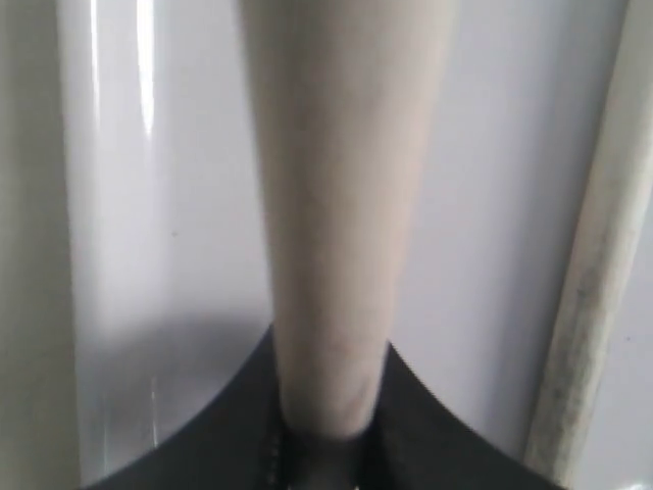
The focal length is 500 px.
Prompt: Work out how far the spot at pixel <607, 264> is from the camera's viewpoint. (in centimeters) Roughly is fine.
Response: Approximately 14 cm.

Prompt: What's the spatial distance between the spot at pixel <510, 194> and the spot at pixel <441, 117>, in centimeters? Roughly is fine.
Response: Approximately 3 cm.

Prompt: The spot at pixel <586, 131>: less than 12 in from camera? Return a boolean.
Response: True

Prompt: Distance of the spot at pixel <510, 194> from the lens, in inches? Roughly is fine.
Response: Approximately 5 in.

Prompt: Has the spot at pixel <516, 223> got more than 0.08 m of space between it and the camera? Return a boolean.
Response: True

